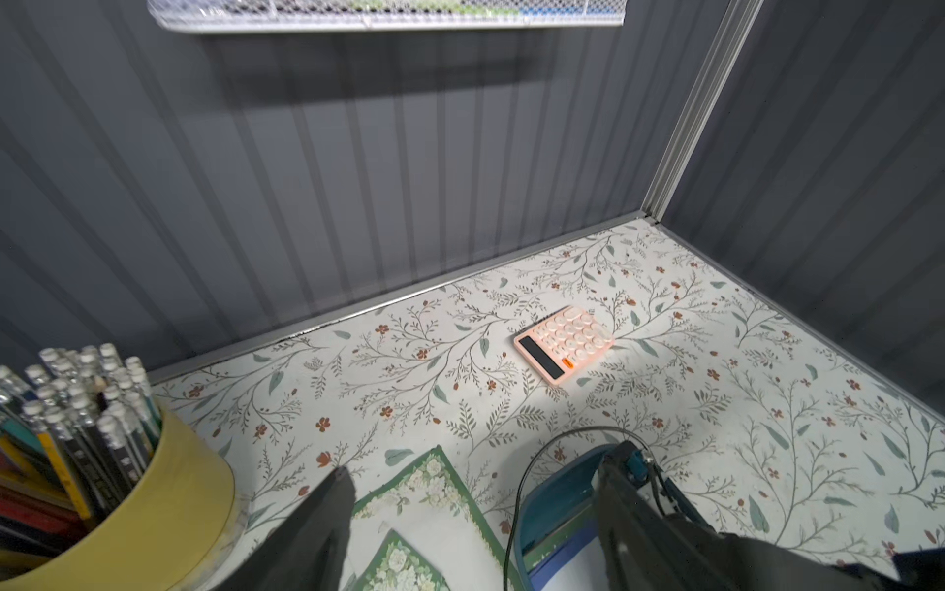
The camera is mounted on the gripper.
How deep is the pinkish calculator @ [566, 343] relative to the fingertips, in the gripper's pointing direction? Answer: 33.2 cm.
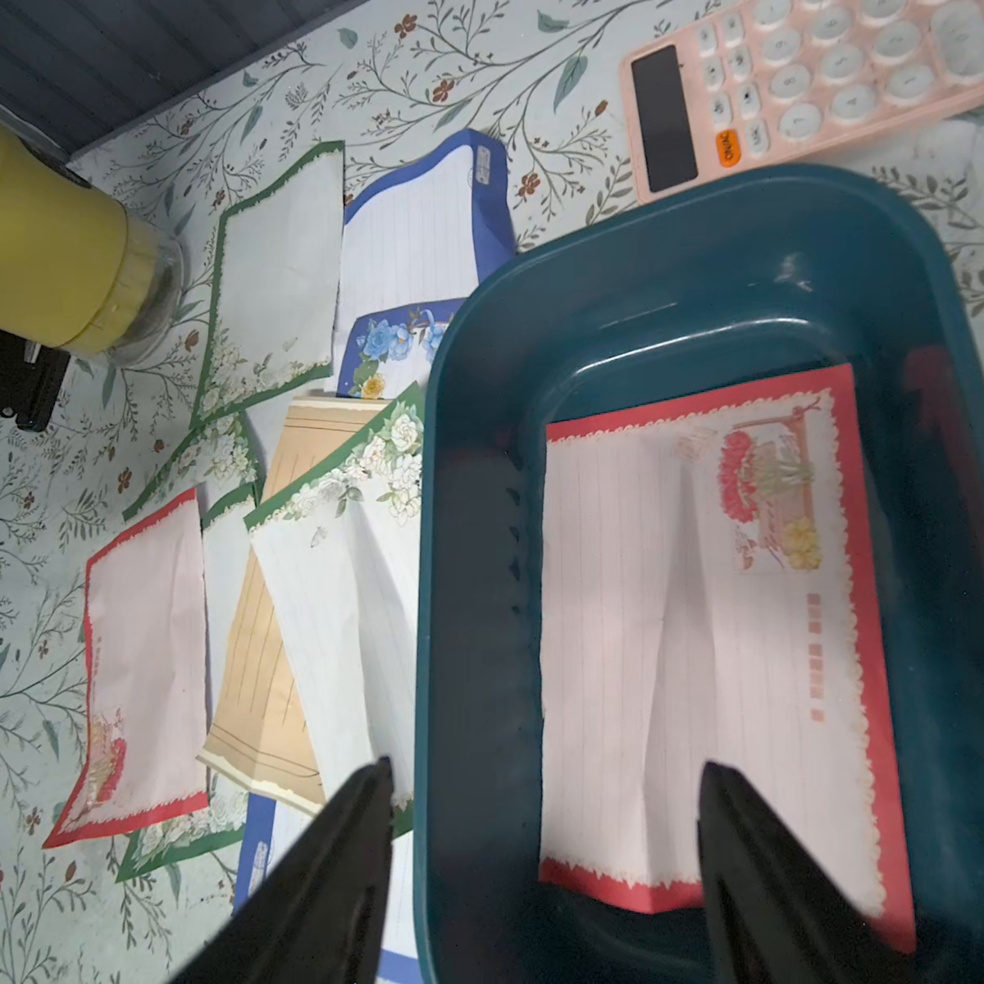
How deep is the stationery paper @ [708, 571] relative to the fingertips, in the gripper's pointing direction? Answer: 11.0 cm.
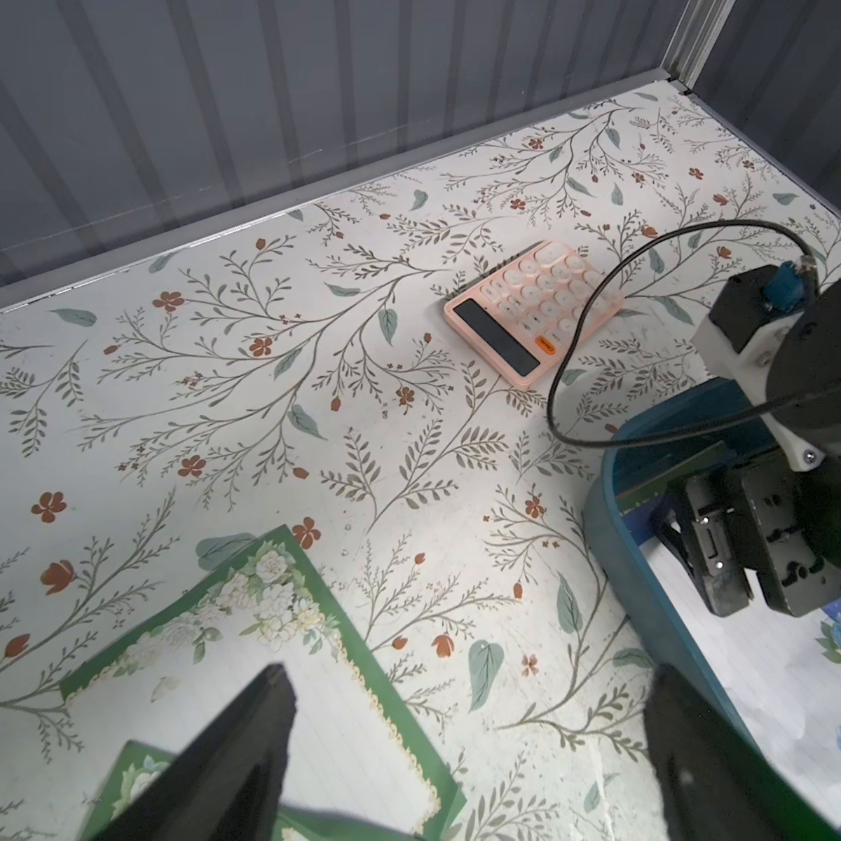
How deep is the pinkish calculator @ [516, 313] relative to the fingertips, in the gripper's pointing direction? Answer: 29.2 cm.
